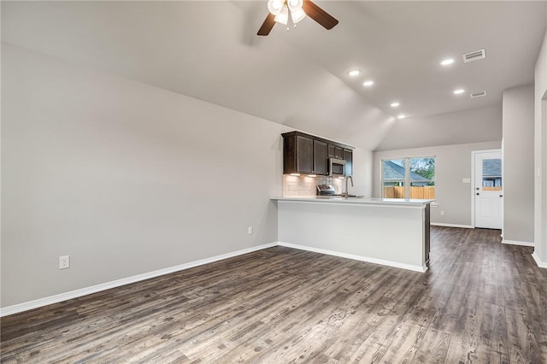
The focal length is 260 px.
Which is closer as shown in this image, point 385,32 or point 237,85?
point 385,32

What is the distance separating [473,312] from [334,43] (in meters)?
3.42

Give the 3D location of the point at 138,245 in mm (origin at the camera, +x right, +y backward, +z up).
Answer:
(-1692, -3232, -795)

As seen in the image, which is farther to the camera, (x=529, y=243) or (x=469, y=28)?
(x=529, y=243)

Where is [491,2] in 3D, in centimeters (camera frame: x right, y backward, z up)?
(229, -272, 188)

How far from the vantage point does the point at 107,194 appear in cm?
298

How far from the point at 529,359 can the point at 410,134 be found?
23.4 feet

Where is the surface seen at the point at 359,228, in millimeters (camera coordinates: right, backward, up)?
(1360, -4098, -737)

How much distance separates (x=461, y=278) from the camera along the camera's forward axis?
3.25 metres

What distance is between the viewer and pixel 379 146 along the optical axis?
28.7 feet

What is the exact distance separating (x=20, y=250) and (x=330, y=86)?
4879mm

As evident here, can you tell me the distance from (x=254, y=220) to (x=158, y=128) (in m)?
2.25

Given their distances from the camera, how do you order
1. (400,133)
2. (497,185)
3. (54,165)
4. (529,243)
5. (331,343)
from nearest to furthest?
1. (331,343)
2. (54,165)
3. (529,243)
4. (497,185)
5. (400,133)

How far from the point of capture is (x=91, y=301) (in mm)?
2658

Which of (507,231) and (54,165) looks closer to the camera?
(54,165)

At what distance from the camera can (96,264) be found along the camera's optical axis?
2891 millimetres

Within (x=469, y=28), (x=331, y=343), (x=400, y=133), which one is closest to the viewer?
(x=331, y=343)

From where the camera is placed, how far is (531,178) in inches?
197

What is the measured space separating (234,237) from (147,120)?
7.39ft

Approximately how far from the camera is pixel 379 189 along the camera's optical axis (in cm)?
898

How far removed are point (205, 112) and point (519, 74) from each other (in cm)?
539

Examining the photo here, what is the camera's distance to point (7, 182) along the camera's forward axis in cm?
237

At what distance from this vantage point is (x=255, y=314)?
7.80 feet
